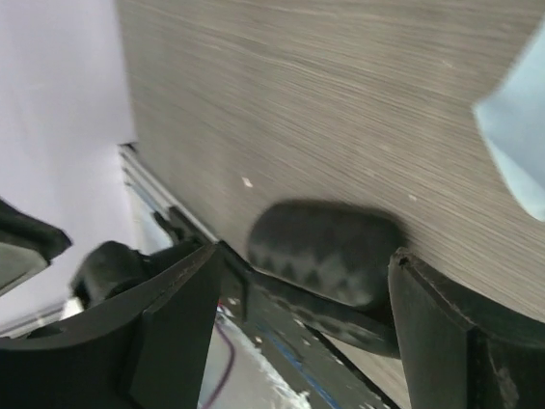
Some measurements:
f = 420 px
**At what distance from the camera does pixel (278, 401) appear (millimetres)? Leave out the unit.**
501

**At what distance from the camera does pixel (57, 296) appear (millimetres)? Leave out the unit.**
808

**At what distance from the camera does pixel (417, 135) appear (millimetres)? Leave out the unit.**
225

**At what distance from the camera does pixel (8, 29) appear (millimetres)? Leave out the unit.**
579

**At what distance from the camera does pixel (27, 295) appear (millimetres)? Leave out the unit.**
777

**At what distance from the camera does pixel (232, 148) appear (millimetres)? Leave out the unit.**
410

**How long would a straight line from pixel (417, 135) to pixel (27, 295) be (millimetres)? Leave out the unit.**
779

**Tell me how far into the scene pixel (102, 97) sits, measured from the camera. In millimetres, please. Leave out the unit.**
689

